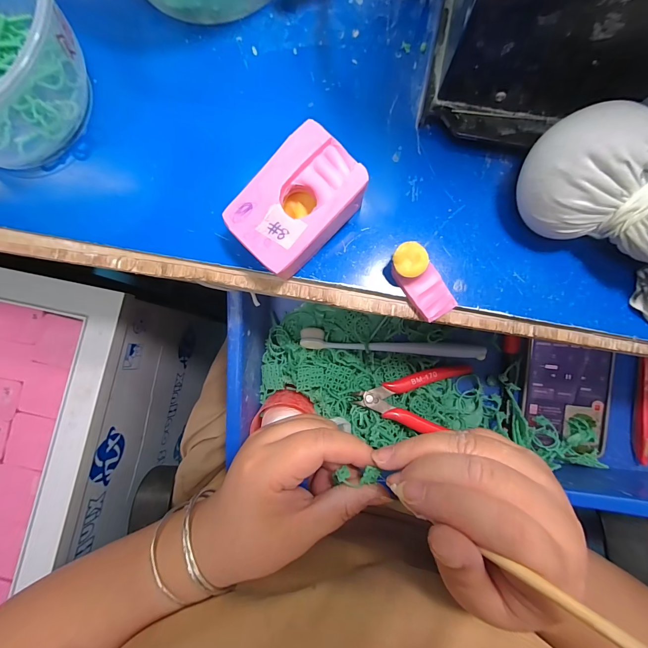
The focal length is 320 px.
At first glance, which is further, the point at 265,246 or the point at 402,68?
the point at 402,68

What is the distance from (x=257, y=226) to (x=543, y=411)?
321mm

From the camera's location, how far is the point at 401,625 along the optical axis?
17.7cm

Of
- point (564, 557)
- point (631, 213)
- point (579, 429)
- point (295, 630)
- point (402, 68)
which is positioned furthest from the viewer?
point (579, 429)

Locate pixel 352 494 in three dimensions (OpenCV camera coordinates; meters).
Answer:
(0.016, 0.093, 0.175)

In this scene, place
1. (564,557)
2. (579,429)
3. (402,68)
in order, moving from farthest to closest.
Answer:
(579,429) > (402,68) > (564,557)

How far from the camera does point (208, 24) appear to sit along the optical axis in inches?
8.30

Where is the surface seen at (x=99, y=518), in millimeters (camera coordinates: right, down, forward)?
(-275, 238, 393)

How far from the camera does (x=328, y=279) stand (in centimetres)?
19.4

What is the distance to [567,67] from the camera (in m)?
0.153

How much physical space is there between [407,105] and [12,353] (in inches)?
19.16

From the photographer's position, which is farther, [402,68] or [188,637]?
[402,68]

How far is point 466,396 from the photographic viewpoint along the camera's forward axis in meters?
0.324

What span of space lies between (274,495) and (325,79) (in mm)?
248

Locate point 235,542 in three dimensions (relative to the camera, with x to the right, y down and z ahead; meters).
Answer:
(-0.046, 0.115, 0.168)

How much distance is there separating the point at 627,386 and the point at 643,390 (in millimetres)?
13

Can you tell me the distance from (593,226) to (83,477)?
1.621 ft

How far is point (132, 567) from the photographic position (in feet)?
0.632

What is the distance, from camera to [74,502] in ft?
1.132

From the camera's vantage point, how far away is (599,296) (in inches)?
7.37

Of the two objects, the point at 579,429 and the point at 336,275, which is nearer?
the point at 336,275

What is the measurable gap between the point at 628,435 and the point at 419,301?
11.79 inches

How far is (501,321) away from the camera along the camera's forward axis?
192 mm
